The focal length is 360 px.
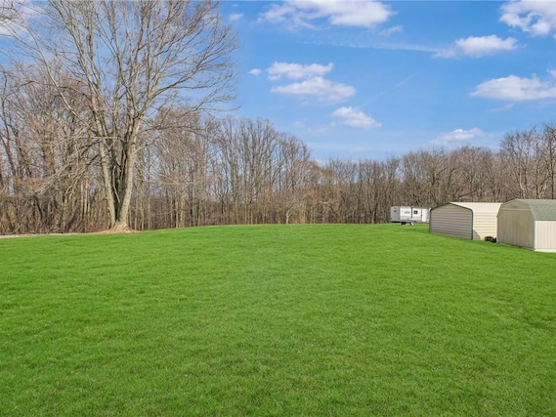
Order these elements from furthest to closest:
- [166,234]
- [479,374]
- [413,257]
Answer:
1. [166,234]
2. [413,257]
3. [479,374]

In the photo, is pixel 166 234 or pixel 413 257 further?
pixel 166 234

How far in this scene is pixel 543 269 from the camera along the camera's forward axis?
8809 millimetres

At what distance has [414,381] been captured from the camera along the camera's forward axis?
133 inches

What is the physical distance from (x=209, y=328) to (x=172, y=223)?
1285 inches

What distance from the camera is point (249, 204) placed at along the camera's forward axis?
3889 centimetres

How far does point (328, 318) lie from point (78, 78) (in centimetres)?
1690

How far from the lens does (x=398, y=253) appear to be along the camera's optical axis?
10729 mm

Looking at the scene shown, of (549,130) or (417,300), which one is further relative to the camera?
(549,130)

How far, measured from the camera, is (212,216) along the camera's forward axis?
37.7 meters

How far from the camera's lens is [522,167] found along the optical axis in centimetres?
3619

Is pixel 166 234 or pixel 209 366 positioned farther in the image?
pixel 166 234

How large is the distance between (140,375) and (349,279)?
4.79 metres

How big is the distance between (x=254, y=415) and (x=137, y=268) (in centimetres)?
606

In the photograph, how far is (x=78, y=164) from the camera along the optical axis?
15216 mm

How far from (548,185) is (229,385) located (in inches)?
1596

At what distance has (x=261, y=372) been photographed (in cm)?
352

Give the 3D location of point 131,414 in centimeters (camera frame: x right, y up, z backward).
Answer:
(-115, -162, -282)

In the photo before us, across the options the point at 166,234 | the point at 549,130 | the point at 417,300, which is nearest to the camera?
the point at 417,300

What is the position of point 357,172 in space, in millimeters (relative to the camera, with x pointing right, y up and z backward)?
(10481, 4783, -46999)

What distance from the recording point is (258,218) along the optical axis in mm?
38998

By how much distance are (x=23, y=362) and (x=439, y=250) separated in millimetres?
11154

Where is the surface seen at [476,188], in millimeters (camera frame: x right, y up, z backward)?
(23685, 2330, -42210)
